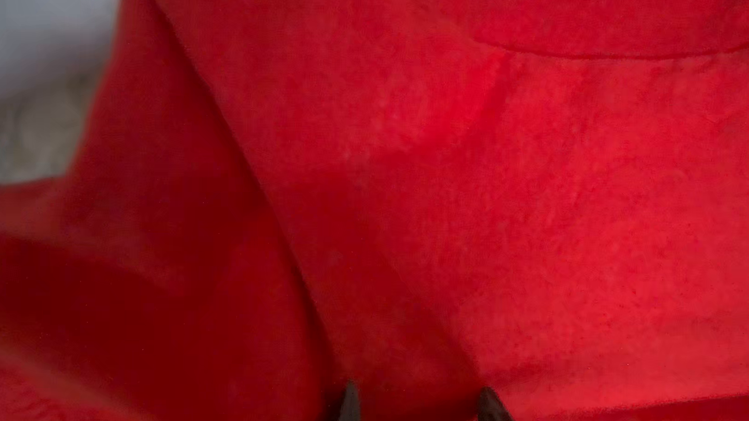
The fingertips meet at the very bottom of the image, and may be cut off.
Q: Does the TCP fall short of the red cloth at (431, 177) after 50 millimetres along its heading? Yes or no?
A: no
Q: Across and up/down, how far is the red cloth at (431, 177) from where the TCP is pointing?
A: 5 millimetres right and 59 millimetres up
